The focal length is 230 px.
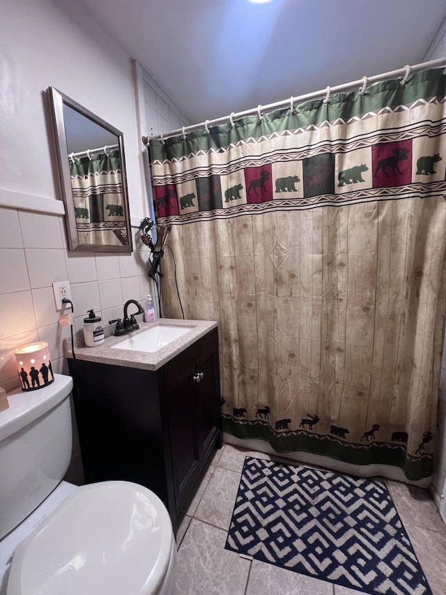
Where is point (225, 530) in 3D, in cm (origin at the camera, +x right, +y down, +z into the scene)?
(1, 109, 109)

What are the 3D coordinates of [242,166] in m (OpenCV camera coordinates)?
(0.11, -0.74, 1.32)

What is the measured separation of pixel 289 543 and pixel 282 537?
0.11 ft

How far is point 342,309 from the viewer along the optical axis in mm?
1269

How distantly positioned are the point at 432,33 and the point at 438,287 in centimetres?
133

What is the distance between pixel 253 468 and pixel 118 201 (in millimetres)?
1753

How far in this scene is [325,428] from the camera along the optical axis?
4.58 ft

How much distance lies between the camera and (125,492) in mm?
777

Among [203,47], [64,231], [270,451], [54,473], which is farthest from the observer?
[270,451]

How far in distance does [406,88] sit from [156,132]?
4.51 ft

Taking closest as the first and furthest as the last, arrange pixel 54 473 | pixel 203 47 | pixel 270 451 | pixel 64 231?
pixel 54 473, pixel 64 231, pixel 203 47, pixel 270 451

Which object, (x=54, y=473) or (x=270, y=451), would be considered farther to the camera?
(x=270, y=451)

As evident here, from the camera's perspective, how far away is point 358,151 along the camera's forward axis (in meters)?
1.13

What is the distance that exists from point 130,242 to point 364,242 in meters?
1.27

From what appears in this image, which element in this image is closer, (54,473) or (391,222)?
(54,473)

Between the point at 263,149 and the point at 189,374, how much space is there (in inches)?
49.2

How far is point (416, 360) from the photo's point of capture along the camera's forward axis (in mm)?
1184

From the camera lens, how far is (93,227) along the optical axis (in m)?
1.16

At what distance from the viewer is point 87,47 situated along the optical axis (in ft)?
3.63

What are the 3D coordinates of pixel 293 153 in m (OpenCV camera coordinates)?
(0.37, -0.76, 1.23)

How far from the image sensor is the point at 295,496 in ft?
4.08

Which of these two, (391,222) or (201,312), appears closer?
(391,222)

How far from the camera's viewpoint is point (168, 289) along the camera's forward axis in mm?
1579
